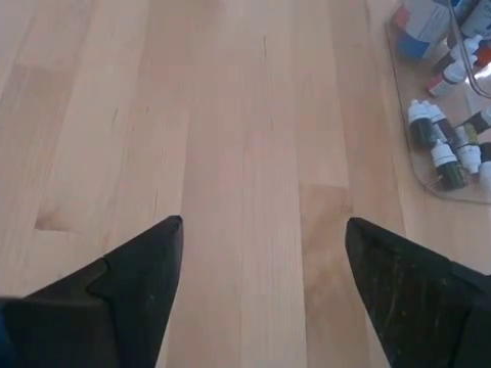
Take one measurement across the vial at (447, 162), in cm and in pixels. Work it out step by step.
True size ≈ 4.4 cm
Edge pixels: (441, 141), (455, 189)
Size in pixels = √((455 − 441)² + (189 − 141)²) = 50 px
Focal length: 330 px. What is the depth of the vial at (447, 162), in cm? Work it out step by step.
Depth = focal length × true size / size in pixels = 330 × 4.4 / 50 = 29.0 cm
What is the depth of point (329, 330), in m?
0.23
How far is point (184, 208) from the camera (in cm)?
24.0
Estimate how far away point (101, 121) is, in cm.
25.2
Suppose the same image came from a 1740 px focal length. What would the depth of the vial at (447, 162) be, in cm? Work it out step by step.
Depth = focal length × true size / size in pixels = 1740 × 4.4 / 50 = 153.1 cm
